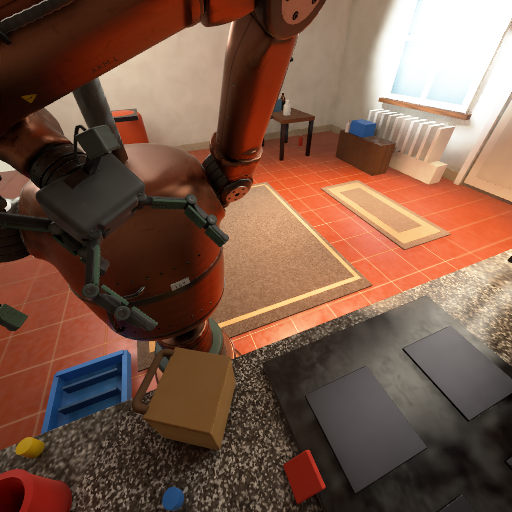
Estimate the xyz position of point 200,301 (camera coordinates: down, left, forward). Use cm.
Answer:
(12.4, 15.1, 65.1)

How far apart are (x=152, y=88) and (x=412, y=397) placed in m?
5.16

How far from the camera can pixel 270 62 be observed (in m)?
0.33

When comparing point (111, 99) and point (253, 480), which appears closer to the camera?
point (253, 480)

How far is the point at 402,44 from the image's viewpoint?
3655mm

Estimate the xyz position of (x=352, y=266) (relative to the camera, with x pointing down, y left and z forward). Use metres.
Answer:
(0.097, -0.895, 2.222)

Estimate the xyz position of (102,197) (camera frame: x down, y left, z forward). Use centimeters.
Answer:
(-6.5, 17.1, 26.7)

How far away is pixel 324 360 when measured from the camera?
628 millimetres

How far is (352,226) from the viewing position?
274.1 cm

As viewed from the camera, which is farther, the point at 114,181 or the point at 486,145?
the point at 486,145

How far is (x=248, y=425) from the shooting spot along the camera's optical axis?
541mm

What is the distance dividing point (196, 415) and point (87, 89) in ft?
2.03

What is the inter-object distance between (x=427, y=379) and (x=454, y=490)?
202mm

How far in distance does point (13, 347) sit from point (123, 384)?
3.264ft

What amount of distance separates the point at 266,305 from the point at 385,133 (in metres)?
3.64

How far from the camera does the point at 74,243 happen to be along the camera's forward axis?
30.1cm

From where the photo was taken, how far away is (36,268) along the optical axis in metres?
2.33

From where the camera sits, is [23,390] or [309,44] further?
[309,44]

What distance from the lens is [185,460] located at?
498mm

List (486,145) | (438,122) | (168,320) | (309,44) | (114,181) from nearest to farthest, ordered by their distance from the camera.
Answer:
(114,181)
(168,320)
(486,145)
(438,122)
(309,44)

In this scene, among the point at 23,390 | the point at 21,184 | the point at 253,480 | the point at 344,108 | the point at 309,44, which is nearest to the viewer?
the point at 253,480

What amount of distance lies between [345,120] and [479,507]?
6110mm

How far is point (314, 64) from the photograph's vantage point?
4.76 meters
